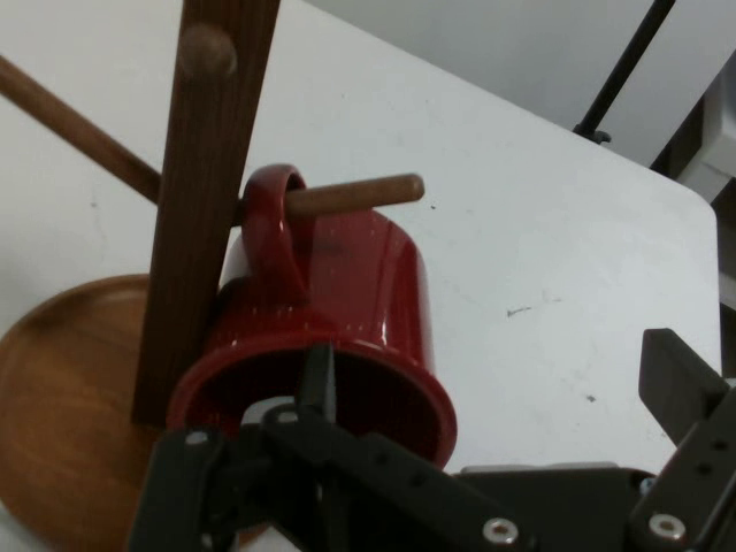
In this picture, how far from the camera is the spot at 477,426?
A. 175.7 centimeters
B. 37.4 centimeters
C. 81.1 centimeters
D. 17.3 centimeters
B

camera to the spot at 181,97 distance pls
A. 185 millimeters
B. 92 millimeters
A

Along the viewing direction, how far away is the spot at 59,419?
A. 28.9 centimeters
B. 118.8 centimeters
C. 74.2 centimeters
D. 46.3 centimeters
A

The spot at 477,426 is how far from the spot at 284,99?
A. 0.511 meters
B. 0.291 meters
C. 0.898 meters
B

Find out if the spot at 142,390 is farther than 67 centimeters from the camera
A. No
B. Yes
A

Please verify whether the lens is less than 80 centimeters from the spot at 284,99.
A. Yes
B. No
A

